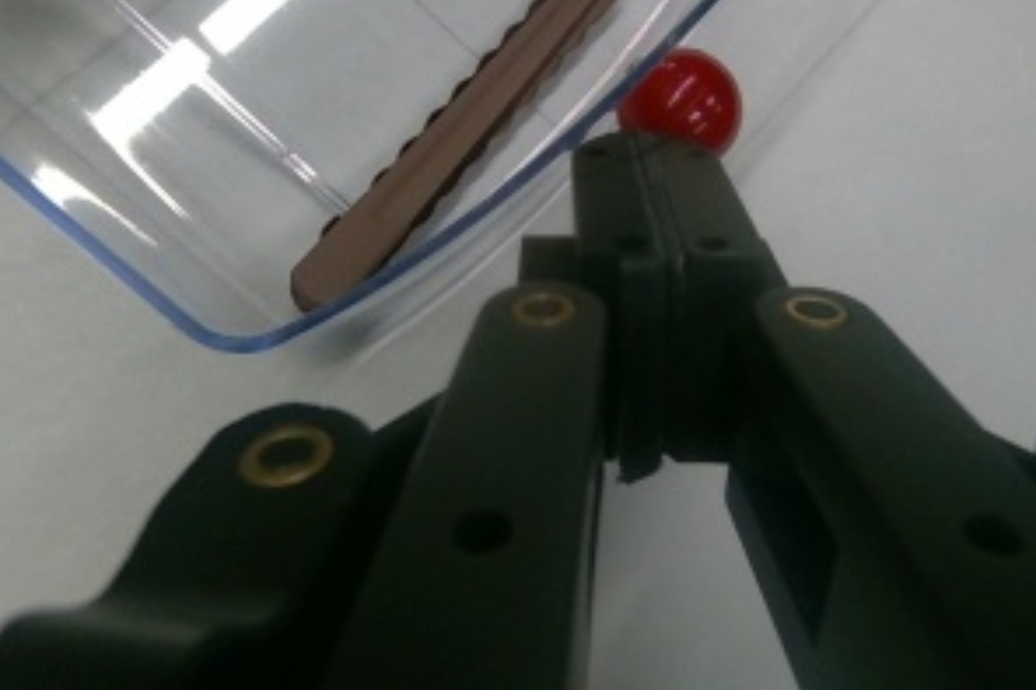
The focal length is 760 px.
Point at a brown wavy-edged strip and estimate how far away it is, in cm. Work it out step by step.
Location: (456, 127)
Edges: (434, 115), (477, 156)
Size in the image = sqrt((477 - 434)^2 + (156 - 115)^2) = 59 px
Actual size: about 1.0 cm
Depth = focal length * actual size / size in the image = 760 * 1.0 / 59 = 12.9 cm
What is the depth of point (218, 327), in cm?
12.3
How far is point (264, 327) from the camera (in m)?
0.124
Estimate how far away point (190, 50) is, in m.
0.132
